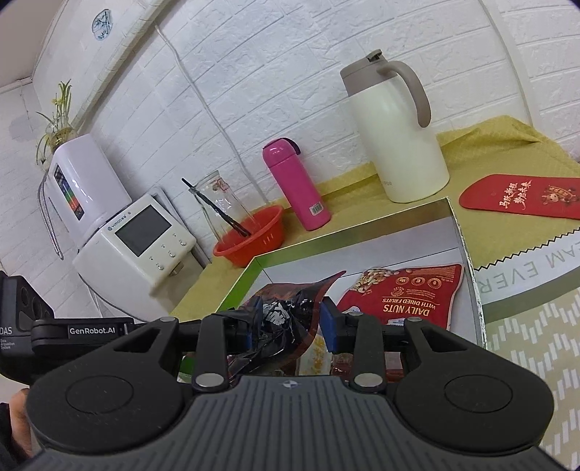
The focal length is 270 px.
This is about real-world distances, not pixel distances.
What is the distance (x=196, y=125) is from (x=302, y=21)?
1.172 ft

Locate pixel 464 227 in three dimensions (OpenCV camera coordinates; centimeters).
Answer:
(22.2, -1.0, 29.6)

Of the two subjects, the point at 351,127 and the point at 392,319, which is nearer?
the point at 392,319

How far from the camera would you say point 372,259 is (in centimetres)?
31.9

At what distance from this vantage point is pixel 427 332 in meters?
0.08

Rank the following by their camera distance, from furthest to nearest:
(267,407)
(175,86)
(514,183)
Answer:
(175,86), (514,183), (267,407)

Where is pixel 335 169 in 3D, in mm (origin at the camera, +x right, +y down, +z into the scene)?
(97, -145, 573)

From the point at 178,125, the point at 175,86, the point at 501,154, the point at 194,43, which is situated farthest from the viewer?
the point at 178,125

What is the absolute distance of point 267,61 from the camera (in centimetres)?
48.5

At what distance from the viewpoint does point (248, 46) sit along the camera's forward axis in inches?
18.64

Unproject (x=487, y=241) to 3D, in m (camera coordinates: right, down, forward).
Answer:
(0.225, 0.006, 0.251)

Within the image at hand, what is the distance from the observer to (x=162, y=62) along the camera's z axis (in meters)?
0.53

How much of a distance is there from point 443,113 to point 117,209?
84.7 cm

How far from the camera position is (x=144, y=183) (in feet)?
2.50

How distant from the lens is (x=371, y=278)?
0.30m

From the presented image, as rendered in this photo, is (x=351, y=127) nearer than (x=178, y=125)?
Yes

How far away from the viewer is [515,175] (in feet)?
0.98

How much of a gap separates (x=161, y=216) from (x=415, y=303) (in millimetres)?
718

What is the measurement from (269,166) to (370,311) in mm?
368

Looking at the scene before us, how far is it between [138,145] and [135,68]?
0.783 feet

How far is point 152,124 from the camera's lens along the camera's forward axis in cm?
64.2

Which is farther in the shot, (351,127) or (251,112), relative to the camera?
(251,112)

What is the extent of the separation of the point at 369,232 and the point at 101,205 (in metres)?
0.69
